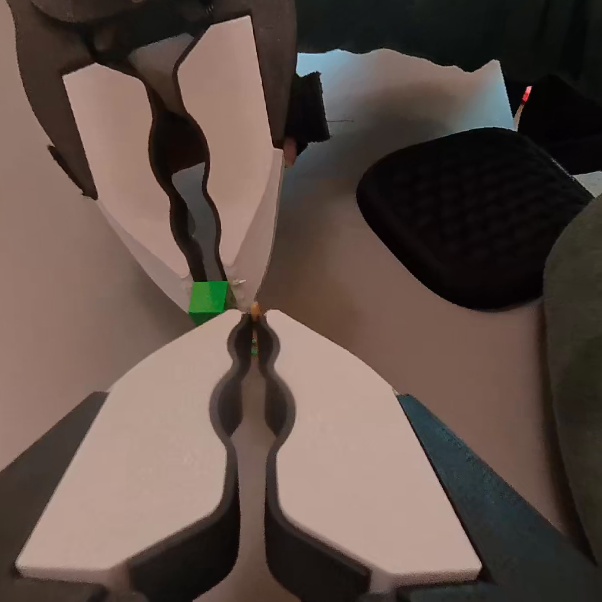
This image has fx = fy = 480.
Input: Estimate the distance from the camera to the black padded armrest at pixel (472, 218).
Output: 0.315 m.
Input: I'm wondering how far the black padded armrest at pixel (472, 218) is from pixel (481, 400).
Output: 0.119 m.
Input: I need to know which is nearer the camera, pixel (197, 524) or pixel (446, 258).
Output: Pixel (197, 524).
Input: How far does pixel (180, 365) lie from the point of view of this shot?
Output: 0.099 m.
